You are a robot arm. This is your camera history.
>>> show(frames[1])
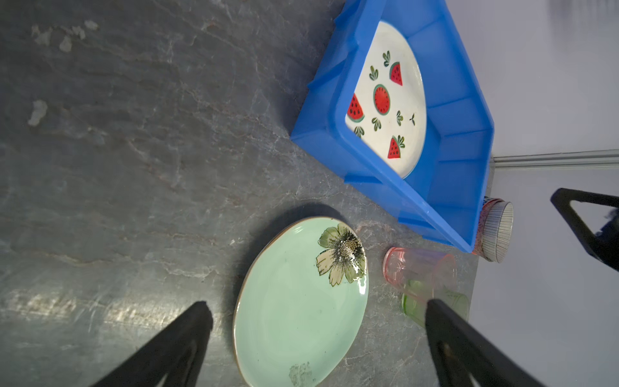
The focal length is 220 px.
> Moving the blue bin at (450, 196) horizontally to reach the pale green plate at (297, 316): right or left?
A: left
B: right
A: left
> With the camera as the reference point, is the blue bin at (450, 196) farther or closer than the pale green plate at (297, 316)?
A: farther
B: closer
A: farther
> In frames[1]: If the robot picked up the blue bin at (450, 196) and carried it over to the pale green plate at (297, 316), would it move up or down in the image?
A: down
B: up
A: down
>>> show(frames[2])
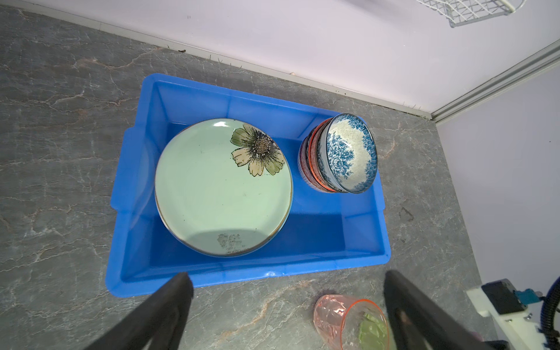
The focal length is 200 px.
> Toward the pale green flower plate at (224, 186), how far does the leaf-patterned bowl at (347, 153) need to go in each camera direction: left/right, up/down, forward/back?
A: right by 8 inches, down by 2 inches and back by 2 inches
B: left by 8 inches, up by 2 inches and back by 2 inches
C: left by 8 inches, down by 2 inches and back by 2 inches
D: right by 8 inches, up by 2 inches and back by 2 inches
C: left by 8 inches, down by 2 inches and back by 2 inches
